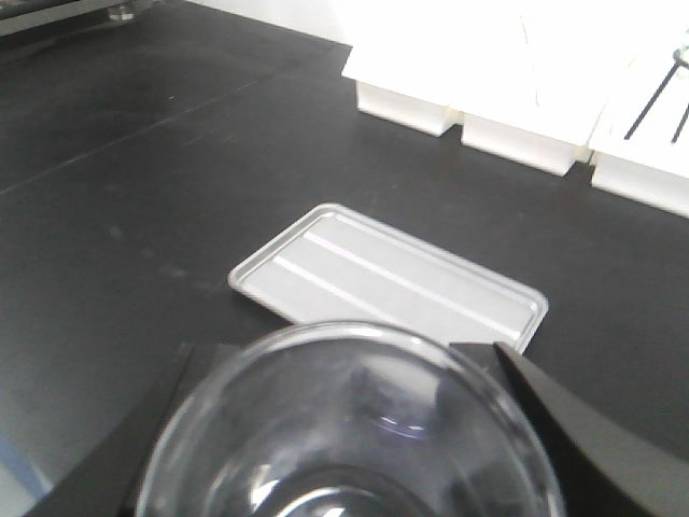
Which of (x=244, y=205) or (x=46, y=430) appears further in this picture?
(x=244, y=205)

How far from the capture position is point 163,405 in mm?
95

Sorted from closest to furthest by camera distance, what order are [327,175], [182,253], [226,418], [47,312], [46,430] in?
[226,418] → [46,430] → [47,312] → [182,253] → [327,175]

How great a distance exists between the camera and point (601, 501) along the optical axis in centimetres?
7.2

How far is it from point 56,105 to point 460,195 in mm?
570

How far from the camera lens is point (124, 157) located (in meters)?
0.64

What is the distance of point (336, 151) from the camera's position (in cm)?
65.7

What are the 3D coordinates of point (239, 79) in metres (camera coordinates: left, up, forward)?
(0.165, 0.251, 0.838)

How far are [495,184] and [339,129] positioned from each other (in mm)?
220

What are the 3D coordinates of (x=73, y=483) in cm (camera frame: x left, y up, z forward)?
(3.8, -3.4, 7.5)

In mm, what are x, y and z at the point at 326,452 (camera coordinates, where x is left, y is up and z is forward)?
(4, -42, 106)

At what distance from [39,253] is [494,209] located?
444 millimetres

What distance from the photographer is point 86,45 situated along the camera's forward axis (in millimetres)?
939

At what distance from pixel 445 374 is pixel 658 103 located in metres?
0.67

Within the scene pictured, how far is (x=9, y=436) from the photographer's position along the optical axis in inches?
13.84

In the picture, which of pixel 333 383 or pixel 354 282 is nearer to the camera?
pixel 333 383

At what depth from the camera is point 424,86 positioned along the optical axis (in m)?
0.64

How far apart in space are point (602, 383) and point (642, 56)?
0.41 meters

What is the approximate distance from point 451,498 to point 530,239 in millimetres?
457

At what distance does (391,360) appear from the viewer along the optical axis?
0.10 meters

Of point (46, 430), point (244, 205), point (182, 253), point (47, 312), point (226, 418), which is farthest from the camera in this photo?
point (244, 205)

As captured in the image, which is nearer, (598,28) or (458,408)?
(458,408)

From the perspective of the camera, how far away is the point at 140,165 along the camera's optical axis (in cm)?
62.5
